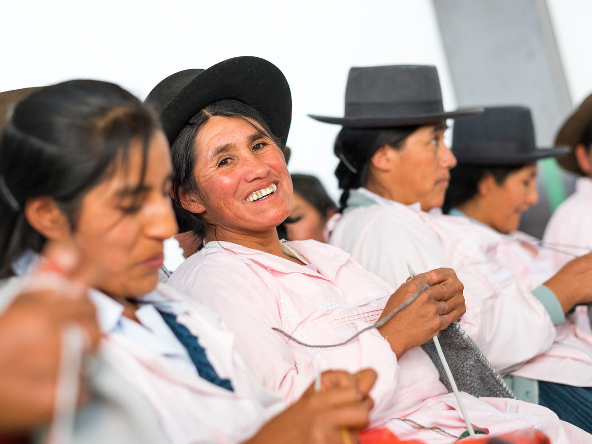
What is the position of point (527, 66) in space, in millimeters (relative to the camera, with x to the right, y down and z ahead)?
(1837, -1234, 4865)

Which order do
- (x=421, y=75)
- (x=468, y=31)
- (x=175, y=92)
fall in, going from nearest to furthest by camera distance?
(x=175, y=92) < (x=421, y=75) < (x=468, y=31)

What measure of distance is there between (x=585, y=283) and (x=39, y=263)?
2235 millimetres

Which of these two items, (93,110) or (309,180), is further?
(309,180)

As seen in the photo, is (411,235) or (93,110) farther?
(411,235)

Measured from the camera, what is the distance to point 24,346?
32.1 inches

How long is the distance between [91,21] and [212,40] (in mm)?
688

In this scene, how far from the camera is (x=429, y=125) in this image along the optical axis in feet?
9.18

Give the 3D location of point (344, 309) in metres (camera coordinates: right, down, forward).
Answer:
(0.15, 0.26, 1.84)

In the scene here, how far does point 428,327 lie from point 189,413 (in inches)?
35.2

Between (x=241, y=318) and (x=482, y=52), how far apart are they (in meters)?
3.99

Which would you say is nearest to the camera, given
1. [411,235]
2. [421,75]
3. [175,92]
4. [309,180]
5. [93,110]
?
[93,110]

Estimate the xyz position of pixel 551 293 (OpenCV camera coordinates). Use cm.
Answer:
(108, 30, 259)

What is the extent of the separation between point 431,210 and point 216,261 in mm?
1529

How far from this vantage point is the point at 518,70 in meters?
4.88

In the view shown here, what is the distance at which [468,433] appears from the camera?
1.60 metres

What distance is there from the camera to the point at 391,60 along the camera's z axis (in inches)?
175

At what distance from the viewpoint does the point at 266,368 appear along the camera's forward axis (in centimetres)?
155

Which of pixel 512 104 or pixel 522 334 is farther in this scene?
pixel 512 104

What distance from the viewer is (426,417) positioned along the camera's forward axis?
1680 millimetres

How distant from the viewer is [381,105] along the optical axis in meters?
2.82

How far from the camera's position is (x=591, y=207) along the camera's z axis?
3.53 m

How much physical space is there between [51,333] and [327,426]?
0.48 m
